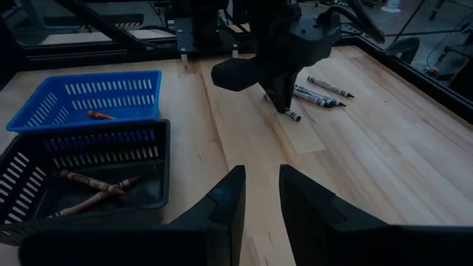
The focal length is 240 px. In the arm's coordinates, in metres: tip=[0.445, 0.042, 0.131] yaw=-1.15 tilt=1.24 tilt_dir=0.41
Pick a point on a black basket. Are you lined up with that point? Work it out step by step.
Black basket: at (44, 151)
Spot straight below the gripper: below the picture
Gap right in the picture ~ -0.217 m
Gap up in the picture ~ 0.112 m
Picture right, in the arm's axes = (cos(yaw), sin(yaw)) = (cos(-1.15), sin(-1.15)) = (0.408, -0.913)
Picture up, in the arm's axes = (-sin(yaw), cos(yaw)) = (0.913, 0.408)
Move = gap right * picture right + gap up * picture up = -0.217 * (0.408, -0.913) + 0.112 * (0.913, 0.408) = (0.014, 0.244) m
New position = tip + move = (0.445, 0.042) + (0.014, 0.244) = (0.459, 0.286) m
Distance to move = sqrt(0.014**2 + 0.244**2) = 0.244 m
Lined up (within 0.02 m)? 0.244 >= 0.02, so no
